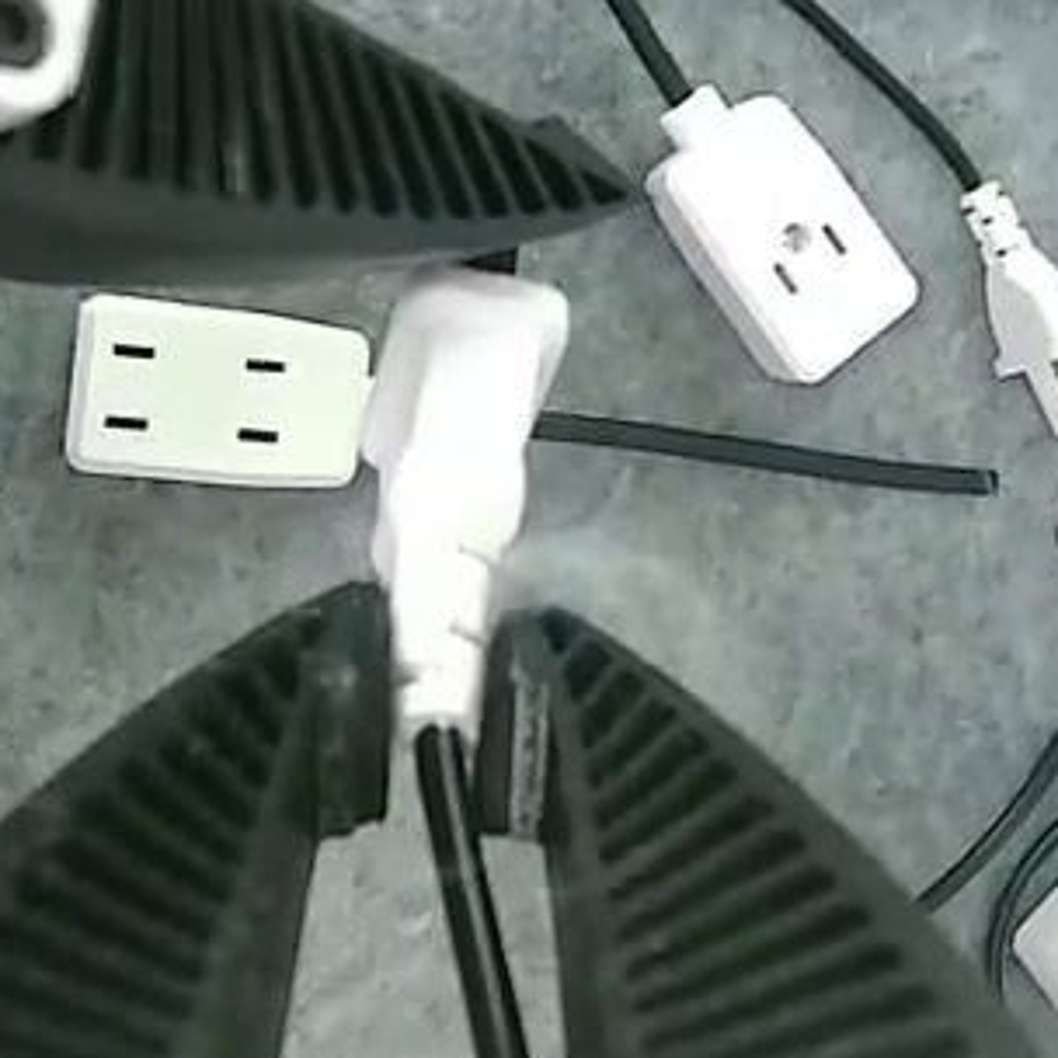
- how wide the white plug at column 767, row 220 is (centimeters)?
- Around 3.2 centimeters across.
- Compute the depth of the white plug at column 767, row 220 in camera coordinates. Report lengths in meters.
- Its depth is about 0.290 meters.
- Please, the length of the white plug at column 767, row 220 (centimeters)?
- Somewhere around 5.7 centimeters.
